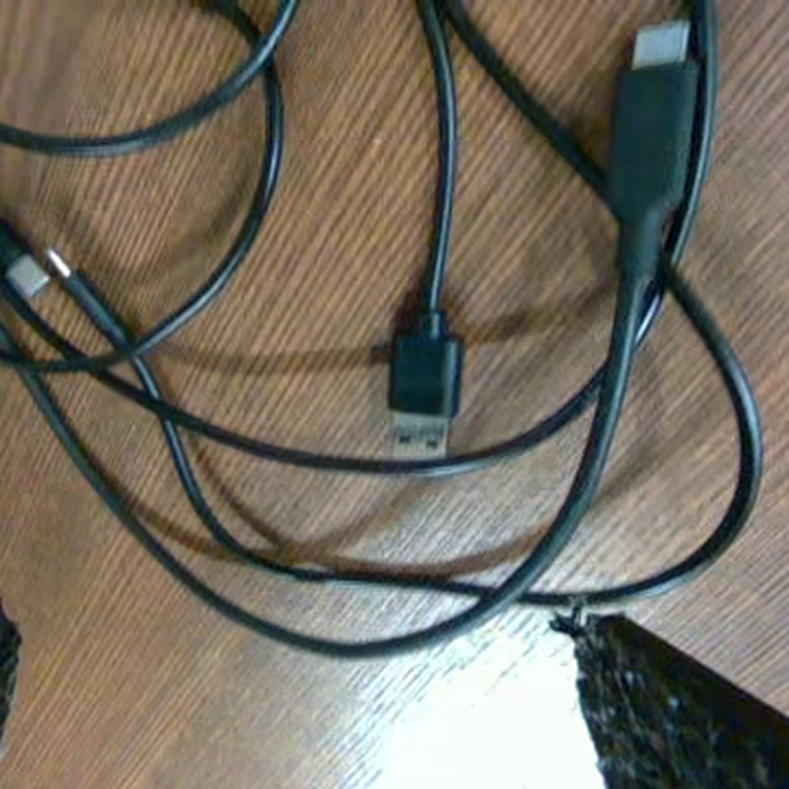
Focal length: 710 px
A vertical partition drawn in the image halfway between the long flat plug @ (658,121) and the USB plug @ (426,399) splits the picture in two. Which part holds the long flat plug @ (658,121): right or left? right
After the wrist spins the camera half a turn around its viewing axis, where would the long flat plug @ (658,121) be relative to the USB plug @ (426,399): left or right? left
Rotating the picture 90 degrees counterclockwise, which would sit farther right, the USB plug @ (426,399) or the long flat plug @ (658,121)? the USB plug
